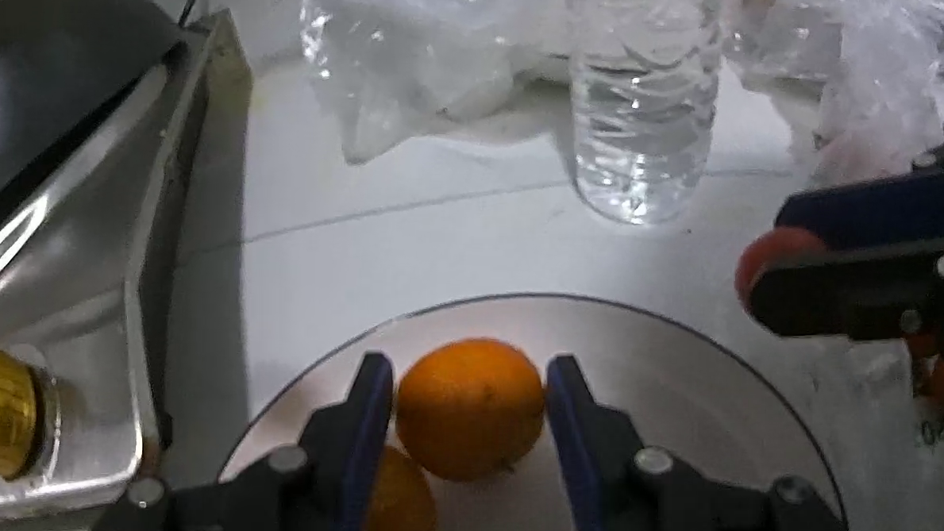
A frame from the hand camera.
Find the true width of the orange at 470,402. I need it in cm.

3.8cm

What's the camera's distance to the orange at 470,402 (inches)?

4.2in

